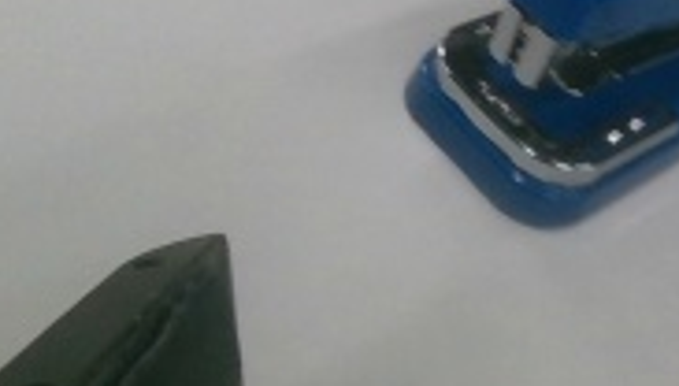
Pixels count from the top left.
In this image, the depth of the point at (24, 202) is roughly 171mm.
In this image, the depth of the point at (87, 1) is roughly 211mm.
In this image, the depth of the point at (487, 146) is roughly 183mm.
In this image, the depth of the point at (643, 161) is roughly 189mm.
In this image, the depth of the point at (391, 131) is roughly 196mm.
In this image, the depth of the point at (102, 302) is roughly 84mm.
